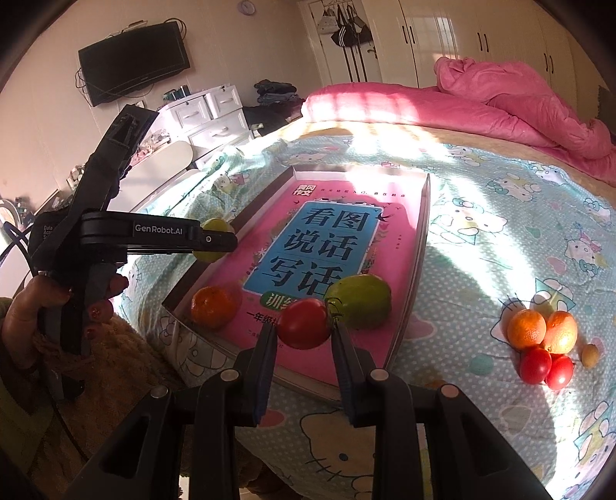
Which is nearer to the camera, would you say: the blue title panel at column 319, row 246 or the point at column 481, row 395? the point at column 481, row 395
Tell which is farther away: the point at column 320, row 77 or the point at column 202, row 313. the point at column 320, row 77
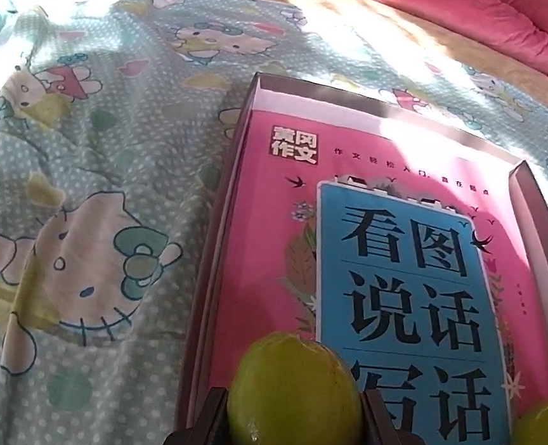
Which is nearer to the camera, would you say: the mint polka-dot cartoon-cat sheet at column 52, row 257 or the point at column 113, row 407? the point at column 113, row 407
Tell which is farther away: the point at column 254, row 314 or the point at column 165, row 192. the point at column 165, row 192
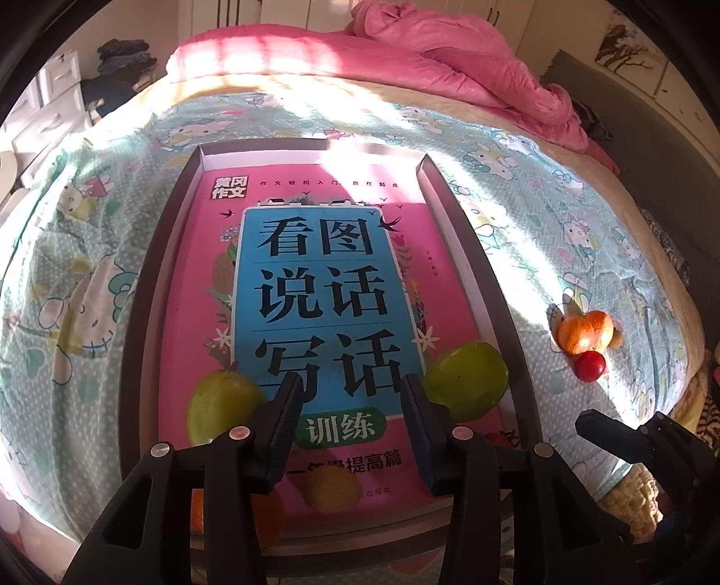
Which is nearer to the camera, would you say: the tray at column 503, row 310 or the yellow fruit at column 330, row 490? the yellow fruit
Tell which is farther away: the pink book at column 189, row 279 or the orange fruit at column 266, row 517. the pink book
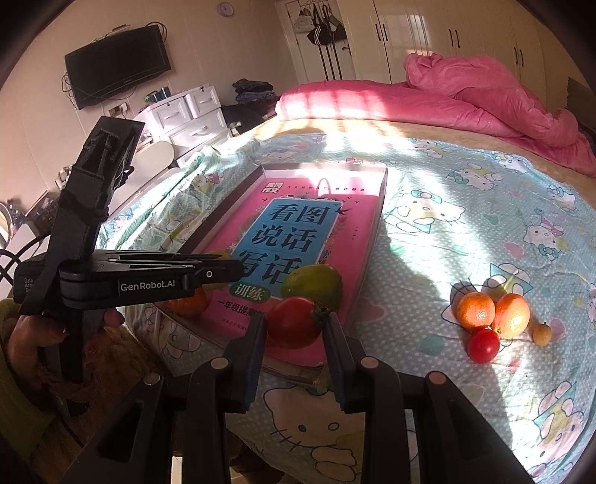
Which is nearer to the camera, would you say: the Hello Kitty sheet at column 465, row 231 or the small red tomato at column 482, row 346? the small red tomato
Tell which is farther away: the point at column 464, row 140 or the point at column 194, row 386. the point at column 464, row 140
